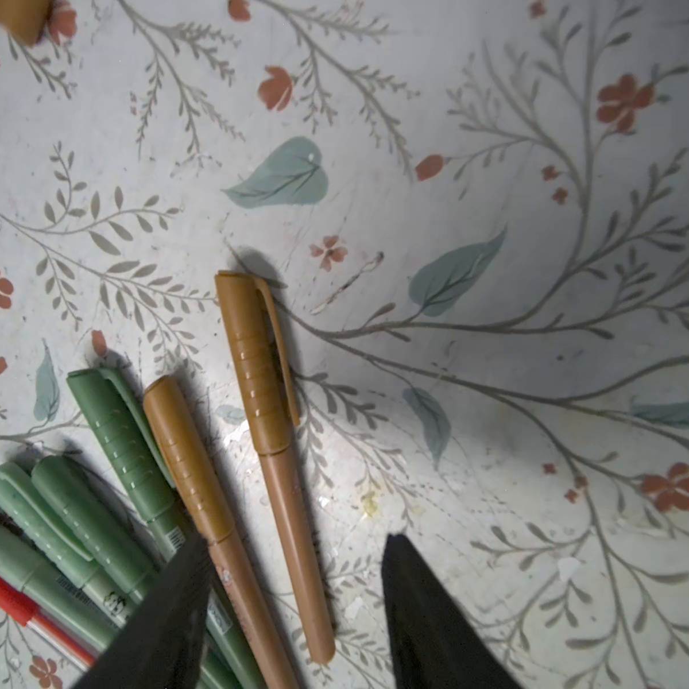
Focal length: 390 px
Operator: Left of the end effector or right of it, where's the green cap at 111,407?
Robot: Hmm, left.
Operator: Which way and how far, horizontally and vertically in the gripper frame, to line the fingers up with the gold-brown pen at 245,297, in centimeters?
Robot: It's 2 centimeters to the left and 4 centimeters up in the gripper's frame.
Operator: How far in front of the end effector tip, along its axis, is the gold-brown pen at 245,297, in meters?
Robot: About 0.05 meters, forward only.
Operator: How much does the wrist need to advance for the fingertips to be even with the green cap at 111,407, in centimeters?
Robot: Approx. 5 centimeters.
